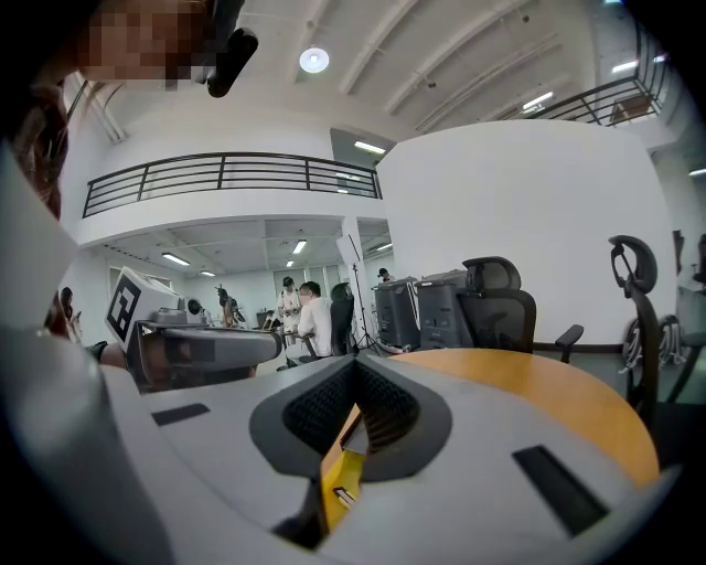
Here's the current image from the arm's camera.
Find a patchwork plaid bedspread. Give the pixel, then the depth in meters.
Patchwork plaid bedspread not visible.
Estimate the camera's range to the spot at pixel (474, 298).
About 0.76 metres.
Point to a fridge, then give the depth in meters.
Fridge not found.
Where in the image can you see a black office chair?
(499, 301)
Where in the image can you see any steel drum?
Not found.
